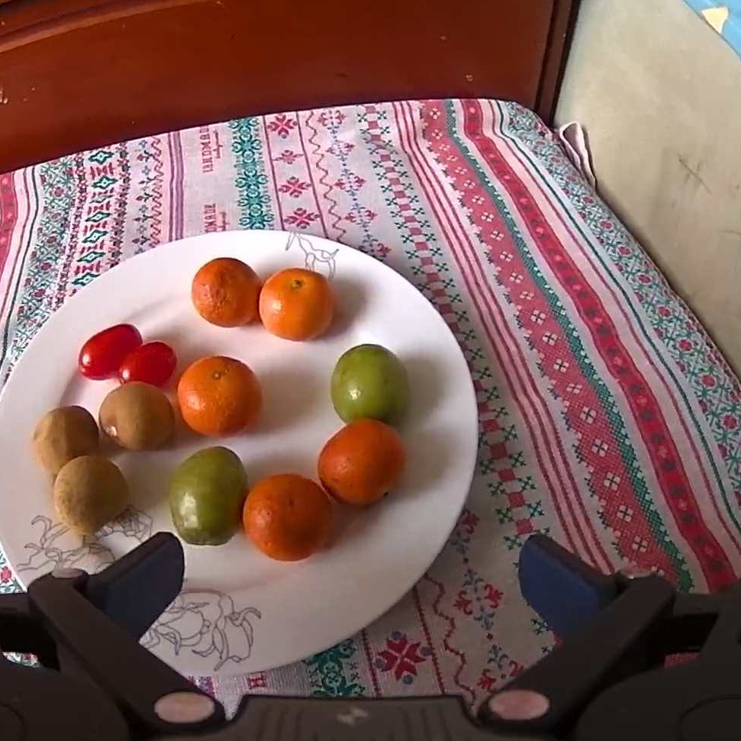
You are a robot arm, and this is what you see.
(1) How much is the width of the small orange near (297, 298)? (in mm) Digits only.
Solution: 31
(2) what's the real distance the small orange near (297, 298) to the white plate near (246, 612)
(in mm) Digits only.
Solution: 125
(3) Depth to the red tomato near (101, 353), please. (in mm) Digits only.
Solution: 226
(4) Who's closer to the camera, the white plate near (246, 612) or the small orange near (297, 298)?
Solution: white plate
